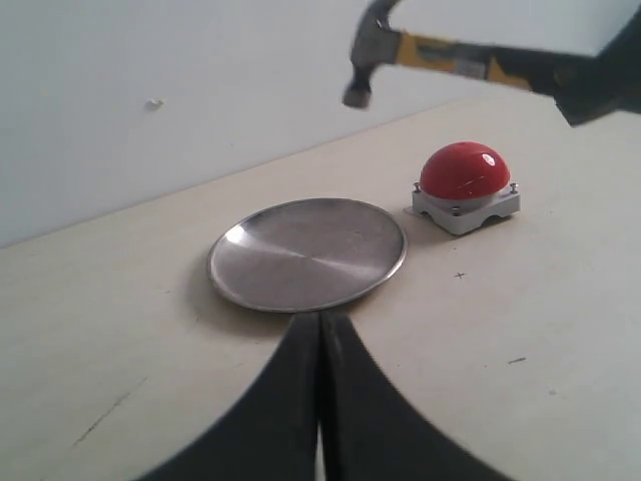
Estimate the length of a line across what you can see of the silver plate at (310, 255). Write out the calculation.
Physical span ~ 19.8 cm
Edge pixels: (210, 271), (405, 238)
Apparent span = sqrt((405 - 210)**2 + (271 - 238)**2) = 198 px
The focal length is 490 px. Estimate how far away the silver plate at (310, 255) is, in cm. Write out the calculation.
Distance from the camera = focal length * physical span / apparent span = 490 * 19.8 / 198 = 49.0 cm
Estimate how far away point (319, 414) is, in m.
0.101
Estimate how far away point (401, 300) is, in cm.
43.9
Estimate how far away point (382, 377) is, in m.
0.088
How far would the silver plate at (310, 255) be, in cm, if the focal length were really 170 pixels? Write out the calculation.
Distance from the camera = focal length * physical span / apparent span = 170 * 19.8 / 198 = 17.0 cm
